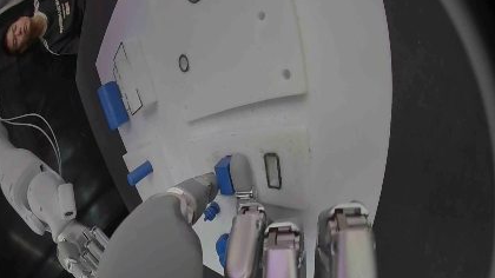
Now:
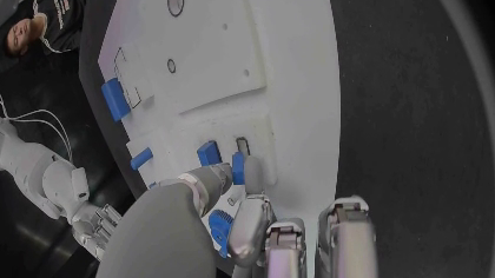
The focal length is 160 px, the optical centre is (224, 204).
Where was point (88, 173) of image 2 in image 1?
[80, 186]
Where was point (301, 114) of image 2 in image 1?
[346, 130]
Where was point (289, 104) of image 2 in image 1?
[333, 116]
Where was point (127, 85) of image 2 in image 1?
[127, 88]
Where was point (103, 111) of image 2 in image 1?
[99, 119]
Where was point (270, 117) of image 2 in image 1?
[308, 130]
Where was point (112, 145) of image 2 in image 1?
[107, 157]
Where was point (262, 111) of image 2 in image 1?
[299, 122]
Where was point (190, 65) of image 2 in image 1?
[209, 61]
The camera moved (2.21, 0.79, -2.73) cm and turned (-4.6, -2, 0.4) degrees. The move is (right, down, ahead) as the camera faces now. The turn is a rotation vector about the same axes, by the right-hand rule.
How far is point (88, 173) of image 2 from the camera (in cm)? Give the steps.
In image 1: (80, 186)
Lens distortion: too large to triangulate
Estimated depth ≈ 69.4 cm
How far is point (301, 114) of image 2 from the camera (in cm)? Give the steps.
In image 1: (346, 130)
Lens distortion: too large to triangulate
Estimated depth ≈ 9.7 cm
